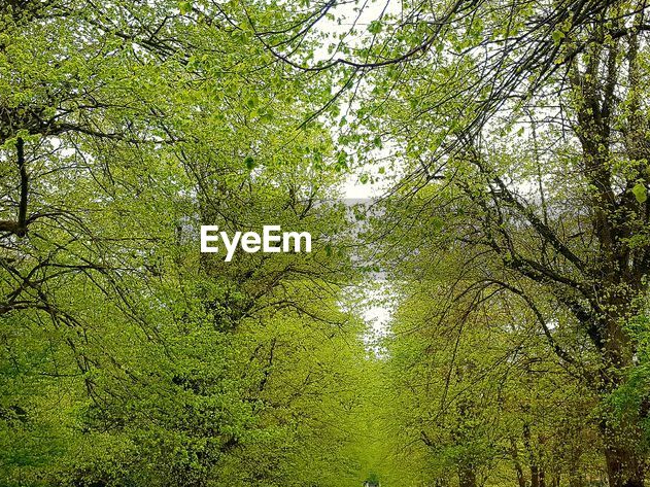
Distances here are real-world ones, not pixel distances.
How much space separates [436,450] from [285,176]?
9989 mm

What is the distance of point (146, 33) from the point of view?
40.2 ft

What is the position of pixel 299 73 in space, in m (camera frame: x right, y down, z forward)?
(-0.25, -1.73, 6.53)

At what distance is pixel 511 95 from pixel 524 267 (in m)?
8.66

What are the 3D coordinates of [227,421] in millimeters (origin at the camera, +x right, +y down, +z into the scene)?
(-2565, 4759, 17358)

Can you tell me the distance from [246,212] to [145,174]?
4.59 m

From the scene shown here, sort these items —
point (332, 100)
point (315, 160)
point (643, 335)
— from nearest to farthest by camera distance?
point (332, 100), point (315, 160), point (643, 335)

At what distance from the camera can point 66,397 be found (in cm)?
1713

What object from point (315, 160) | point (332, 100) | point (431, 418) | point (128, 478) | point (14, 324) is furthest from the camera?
point (128, 478)

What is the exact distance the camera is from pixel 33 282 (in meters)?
11.0

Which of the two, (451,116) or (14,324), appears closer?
(451,116)

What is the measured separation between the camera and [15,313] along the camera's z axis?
13448 millimetres

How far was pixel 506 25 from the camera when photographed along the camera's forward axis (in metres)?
4.91

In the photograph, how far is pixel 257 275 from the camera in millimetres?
22893

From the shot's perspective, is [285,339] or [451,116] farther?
[285,339]

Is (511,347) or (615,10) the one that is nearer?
(615,10)

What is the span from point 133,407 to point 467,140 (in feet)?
29.3

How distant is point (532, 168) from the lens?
46.8 feet

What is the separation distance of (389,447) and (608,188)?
24.4 m

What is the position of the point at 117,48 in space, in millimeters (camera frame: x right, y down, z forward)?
(-3218, -3060, 10282)

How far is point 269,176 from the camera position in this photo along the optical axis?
11267 millimetres

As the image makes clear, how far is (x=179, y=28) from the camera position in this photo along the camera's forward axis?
1202cm

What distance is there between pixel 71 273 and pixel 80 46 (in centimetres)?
494
